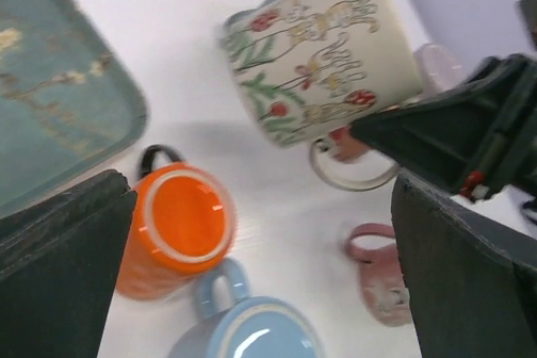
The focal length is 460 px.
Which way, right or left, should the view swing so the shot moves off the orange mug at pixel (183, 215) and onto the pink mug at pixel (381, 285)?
right
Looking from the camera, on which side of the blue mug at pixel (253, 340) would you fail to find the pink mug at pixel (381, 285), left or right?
left
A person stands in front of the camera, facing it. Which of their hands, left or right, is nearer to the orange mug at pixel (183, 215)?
right
